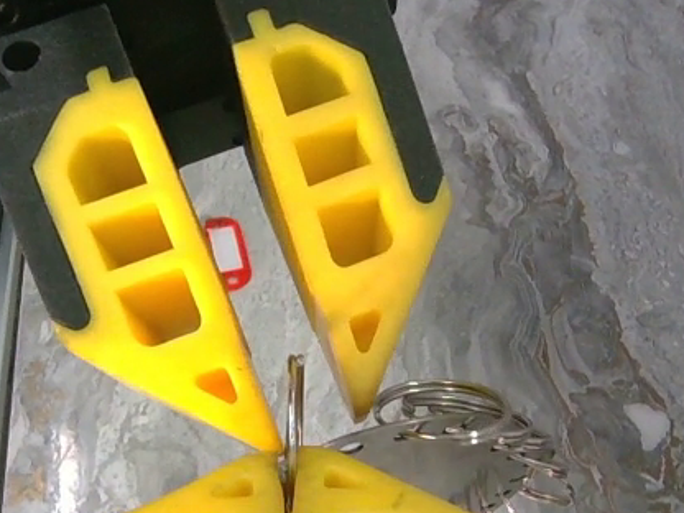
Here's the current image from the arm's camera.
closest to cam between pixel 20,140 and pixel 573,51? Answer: pixel 20,140
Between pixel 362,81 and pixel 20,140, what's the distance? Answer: 2.1 inches
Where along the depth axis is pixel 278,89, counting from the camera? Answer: 4.1 inches
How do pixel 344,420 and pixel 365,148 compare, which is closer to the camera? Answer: pixel 365,148
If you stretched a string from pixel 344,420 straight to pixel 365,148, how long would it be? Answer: 8.6 inches
